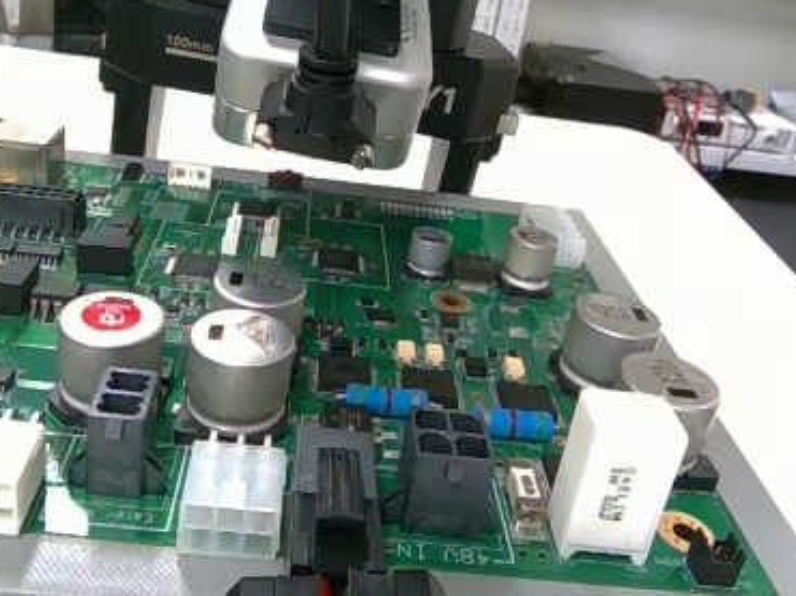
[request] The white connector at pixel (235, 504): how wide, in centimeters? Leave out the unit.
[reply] 1.4
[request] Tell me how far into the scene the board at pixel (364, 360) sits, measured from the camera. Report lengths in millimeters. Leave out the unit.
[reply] 164
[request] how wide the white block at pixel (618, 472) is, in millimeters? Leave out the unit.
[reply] 15
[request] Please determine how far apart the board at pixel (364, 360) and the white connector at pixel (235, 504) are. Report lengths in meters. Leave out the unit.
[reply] 0.055
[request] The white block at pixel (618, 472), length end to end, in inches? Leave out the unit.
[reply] 1.0
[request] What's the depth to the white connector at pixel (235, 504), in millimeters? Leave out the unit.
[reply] 113
